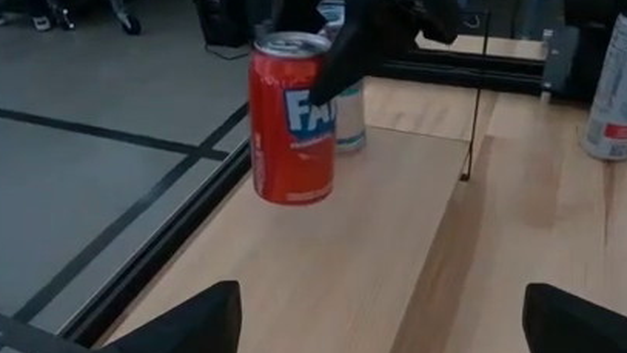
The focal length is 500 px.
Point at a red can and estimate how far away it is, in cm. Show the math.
Location: (293, 139)
Edges: (292, 33), (292, 204)
Size in the image = 204 - 33 = 171 px
True size ≈ 12.5 cm
Depth = focal length × true size / size in the image = 500 × 12.5 / 171 = 36.5 cm
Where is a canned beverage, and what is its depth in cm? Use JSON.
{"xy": [352, 127], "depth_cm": 50.2}
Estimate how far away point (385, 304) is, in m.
0.372
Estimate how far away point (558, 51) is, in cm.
66.7
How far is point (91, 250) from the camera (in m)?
1.836
